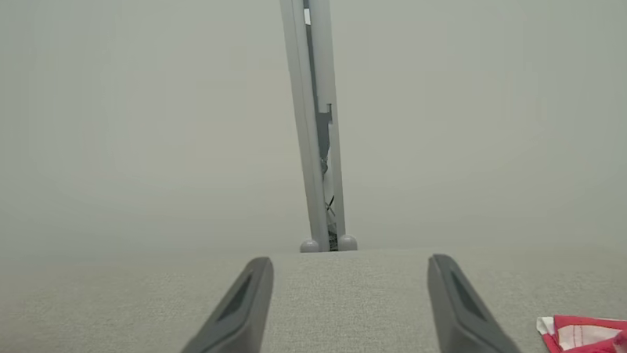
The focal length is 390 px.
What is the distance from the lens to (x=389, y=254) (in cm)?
46.2

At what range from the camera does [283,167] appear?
753mm

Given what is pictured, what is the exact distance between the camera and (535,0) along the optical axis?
2.057ft

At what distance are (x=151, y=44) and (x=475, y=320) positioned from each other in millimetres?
736

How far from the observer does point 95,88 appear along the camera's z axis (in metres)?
0.73

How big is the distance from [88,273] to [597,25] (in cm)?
84.1

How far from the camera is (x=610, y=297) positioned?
33.5 cm

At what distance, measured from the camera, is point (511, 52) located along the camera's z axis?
654mm

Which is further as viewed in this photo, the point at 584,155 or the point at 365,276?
the point at 584,155

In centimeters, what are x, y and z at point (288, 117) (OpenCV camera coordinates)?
(-4.5, -10.3, 72.3)

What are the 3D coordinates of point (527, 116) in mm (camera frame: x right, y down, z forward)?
(381, -108, 681)

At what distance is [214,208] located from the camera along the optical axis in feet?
2.58

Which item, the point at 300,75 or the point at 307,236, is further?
the point at 307,236

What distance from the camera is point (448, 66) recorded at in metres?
0.67

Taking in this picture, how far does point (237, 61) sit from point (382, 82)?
9.77 inches

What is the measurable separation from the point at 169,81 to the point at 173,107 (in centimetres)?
4.3

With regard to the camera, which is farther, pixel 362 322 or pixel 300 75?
pixel 300 75

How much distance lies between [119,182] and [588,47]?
34.33 inches

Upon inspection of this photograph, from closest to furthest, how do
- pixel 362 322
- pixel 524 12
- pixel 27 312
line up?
pixel 362 322 → pixel 27 312 → pixel 524 12

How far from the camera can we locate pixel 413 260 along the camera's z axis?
0.44 m

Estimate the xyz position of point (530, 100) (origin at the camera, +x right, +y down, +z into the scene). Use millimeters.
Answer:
(379, -134, 673)

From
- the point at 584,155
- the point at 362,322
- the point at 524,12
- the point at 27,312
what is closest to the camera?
the point at 362,322

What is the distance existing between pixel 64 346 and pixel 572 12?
0.81 meters
